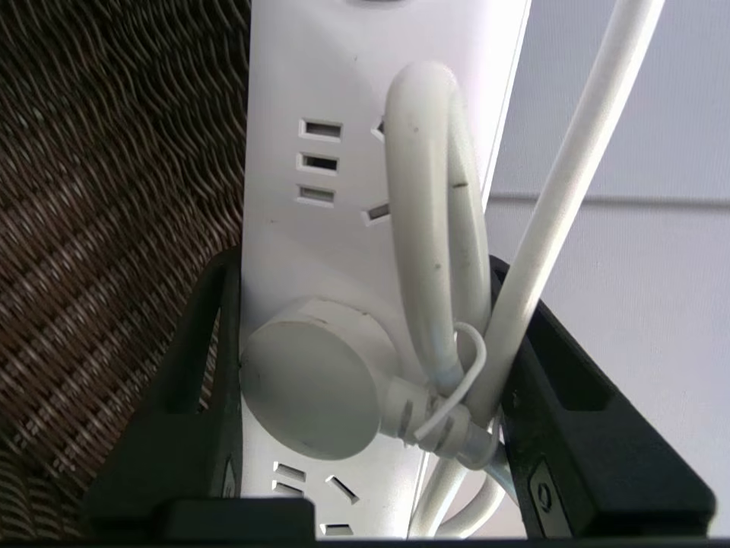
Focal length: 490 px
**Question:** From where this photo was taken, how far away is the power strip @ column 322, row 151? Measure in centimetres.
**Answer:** 10 centimetres

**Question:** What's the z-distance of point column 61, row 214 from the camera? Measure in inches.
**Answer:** 7 inches

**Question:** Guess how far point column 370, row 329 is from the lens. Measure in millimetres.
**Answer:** 105 millimetres

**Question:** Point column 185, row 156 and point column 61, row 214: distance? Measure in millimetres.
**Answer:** 61 millimetres

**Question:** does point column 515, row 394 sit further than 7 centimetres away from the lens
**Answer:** Yep

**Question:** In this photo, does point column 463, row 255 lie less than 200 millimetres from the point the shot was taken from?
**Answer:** Yep

